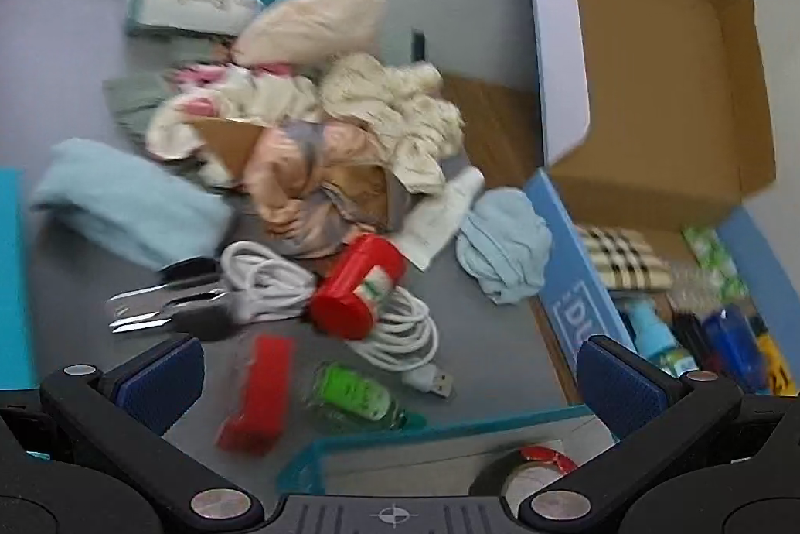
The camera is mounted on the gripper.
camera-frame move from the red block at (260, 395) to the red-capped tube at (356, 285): 35 mm right, 38 mm up and 34 mm forward
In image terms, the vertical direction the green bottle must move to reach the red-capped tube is up.
